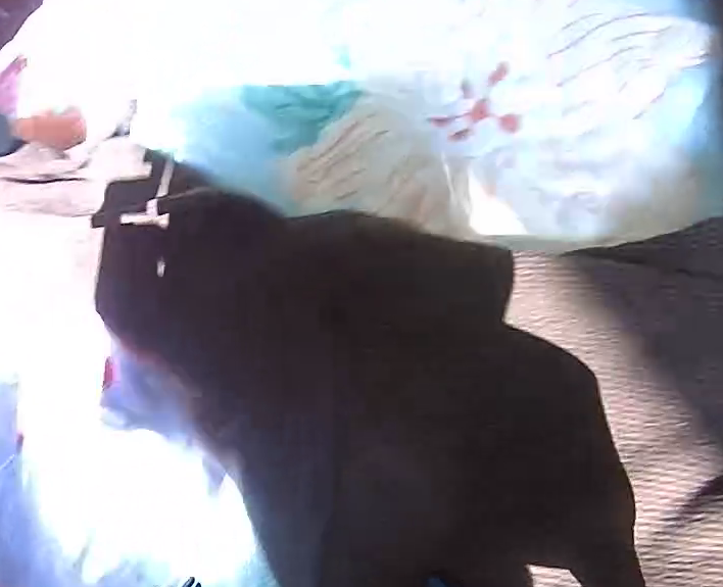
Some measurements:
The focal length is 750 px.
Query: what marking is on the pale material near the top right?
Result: It has a reddish flower-like mark made of small blobs, with thin curved lines nearby.
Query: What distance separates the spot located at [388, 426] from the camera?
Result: 17.0 centimeters
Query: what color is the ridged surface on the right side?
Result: It's a beige or light brown color.
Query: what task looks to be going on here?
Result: Unclear, maybe handling cloth items
